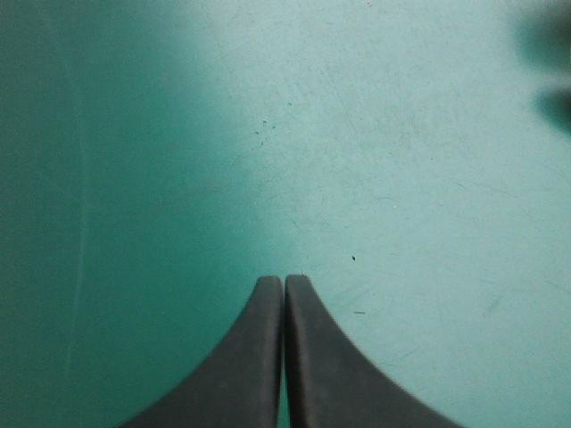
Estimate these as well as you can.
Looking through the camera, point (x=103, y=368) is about 0.34 m away.
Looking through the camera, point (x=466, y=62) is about 0.41 m away.
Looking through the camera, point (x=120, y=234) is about 0.38 m away.
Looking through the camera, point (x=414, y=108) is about 0.40 m away.
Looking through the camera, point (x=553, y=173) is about 0.36 m away.
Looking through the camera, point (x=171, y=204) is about 0.39 m away.
